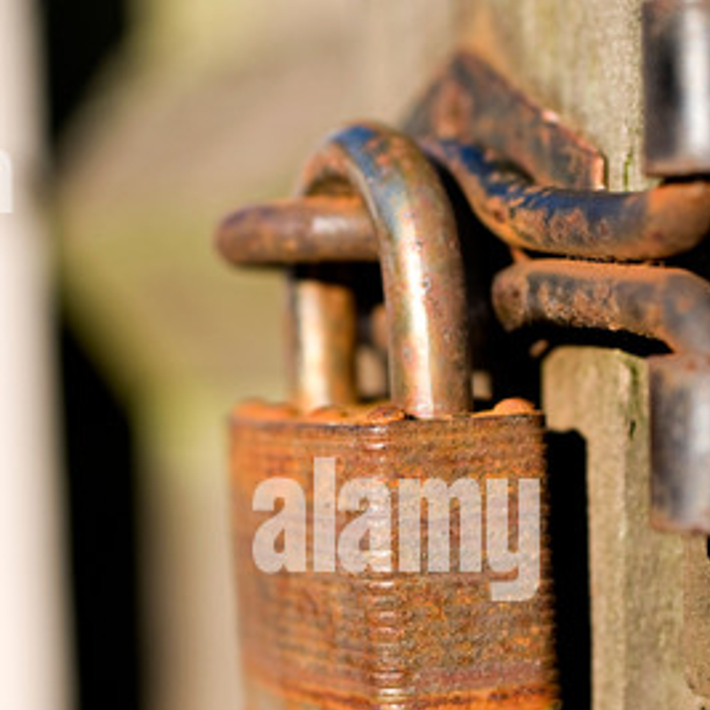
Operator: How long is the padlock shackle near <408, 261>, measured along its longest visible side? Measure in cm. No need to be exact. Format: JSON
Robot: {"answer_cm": 3}
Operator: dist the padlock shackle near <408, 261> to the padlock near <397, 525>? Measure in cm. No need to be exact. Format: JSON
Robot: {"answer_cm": 3}
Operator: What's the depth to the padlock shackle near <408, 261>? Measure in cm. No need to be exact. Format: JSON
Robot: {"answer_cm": 23}
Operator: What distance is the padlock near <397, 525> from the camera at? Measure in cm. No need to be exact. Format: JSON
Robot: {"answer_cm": 22}
